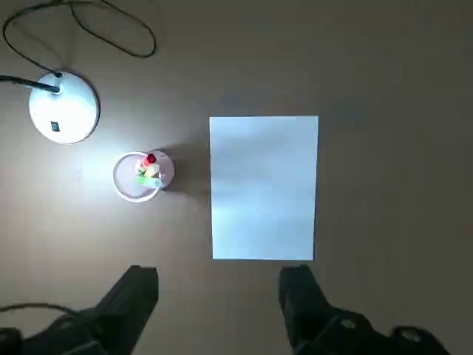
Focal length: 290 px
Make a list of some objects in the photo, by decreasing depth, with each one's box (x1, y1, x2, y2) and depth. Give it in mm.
- white sheet of paper: [210, 116, 319, 260]; 576 mm
- white desk lamp: [0, 0, 157, 144]; 546 mm

